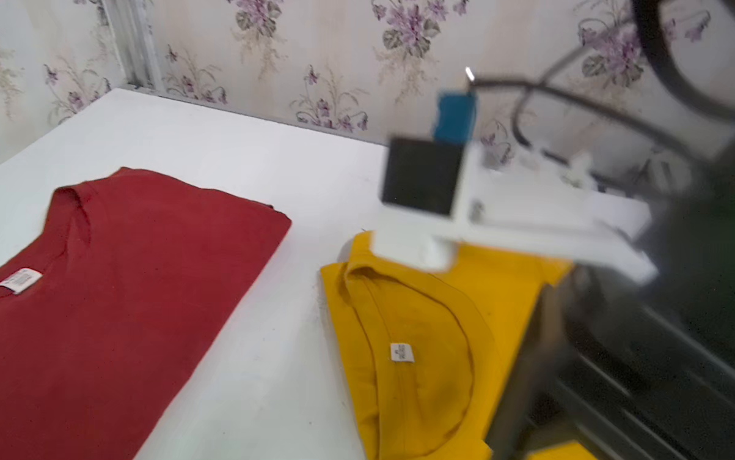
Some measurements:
From the lens, pixel [49, 399] is about 237mm away.
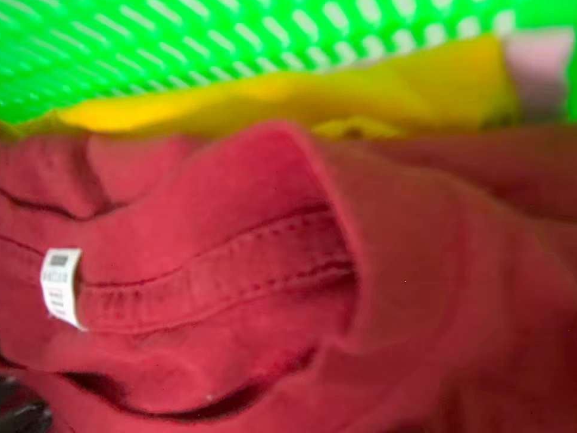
From the lens, pixel [111, 371] is about 127mm away.
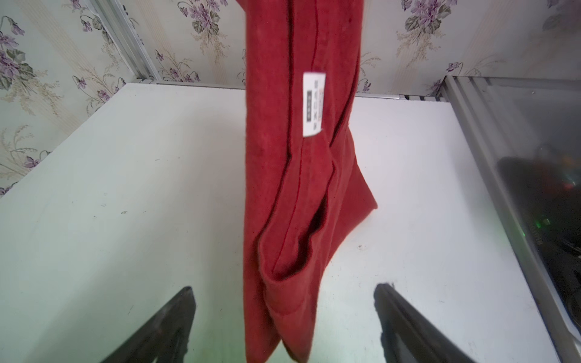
From the lens, pixel [101, 174] is about 326mm away.
